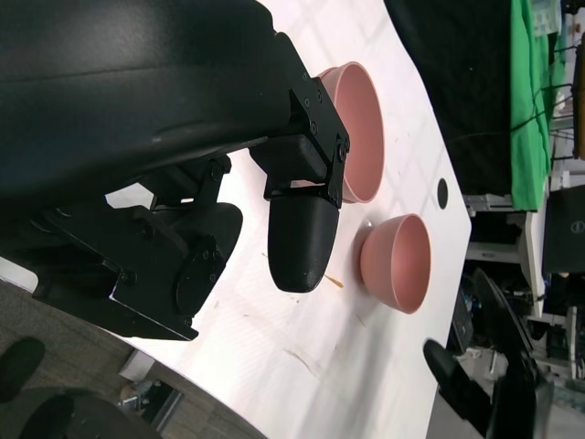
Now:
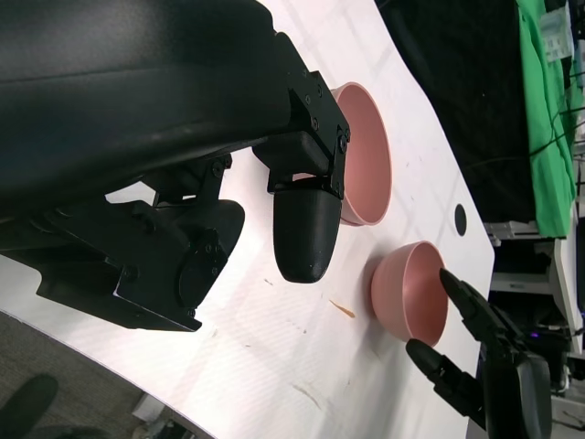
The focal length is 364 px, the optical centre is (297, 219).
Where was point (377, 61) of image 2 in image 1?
[371, 33]
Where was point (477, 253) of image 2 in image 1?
[455, 226]
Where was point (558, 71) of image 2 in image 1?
[544, 46]
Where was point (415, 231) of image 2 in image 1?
[400, 204]
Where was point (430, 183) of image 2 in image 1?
[417, 158]
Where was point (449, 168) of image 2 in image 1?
[434, 143]
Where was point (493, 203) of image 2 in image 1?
[472, 176]
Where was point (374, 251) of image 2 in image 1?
[363, 222]
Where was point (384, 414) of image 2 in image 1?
[366, 375]
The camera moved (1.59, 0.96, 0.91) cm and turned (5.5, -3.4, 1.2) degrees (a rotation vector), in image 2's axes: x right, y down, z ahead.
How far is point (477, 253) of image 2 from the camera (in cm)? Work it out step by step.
In image 1: (455, 226)
Lens distortion: small
Without the rotation = (455, 226) rotated by (-5.5, 3.4, -1.2) degrees = (483, 258)
Disparity in x = 483 - 477 = 6 px, too small to triangulate
Depth by eye ≈ 70.4 cm
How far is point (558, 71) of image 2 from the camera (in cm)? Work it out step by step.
In image 1: (544, 46)
Lens distortion: small
Without the rotation = (544, 46) rotated by (-5.5, 3.4, -1.2) degrees = (562, 76)
Disparity in y = 76 - 71 = 5 px, too small to triangulate
Depth by eye ≈ 98.2 cm
